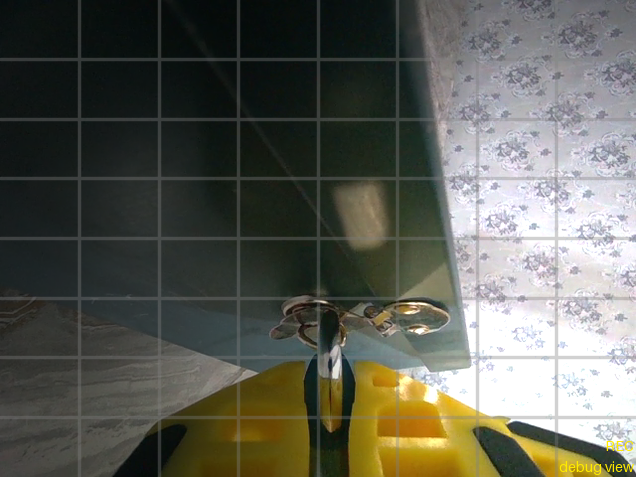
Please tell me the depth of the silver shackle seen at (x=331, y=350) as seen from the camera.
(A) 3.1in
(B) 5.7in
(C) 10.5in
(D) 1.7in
A
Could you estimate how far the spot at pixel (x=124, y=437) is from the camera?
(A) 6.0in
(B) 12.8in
A
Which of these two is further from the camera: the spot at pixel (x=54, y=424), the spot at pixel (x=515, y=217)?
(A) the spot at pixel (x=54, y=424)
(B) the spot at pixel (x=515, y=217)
B
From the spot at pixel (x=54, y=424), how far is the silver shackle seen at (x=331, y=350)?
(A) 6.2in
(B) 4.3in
B
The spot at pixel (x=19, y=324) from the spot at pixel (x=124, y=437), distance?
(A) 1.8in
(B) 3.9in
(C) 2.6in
C
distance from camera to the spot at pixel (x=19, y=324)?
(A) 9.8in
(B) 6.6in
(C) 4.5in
C
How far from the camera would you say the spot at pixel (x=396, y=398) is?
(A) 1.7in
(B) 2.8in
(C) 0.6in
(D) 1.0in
B
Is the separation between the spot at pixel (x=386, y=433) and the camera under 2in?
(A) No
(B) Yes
A
